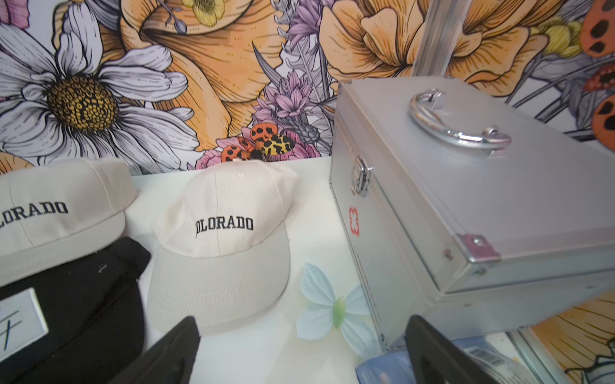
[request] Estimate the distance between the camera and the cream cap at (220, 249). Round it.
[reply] 27 cm
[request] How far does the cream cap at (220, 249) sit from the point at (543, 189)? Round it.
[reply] 30 cm
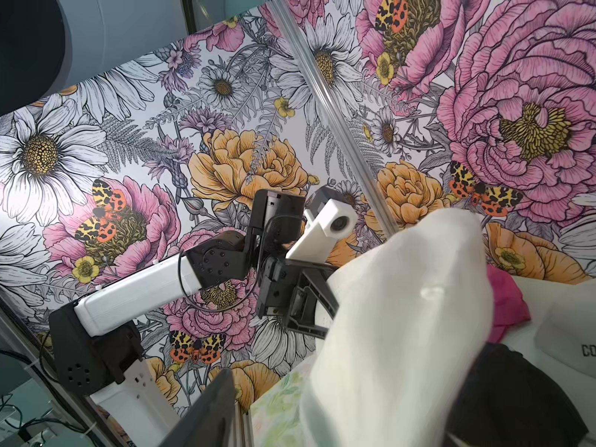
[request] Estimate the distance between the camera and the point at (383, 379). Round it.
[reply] 9 cm
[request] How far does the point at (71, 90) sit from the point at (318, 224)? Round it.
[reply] 79 cm
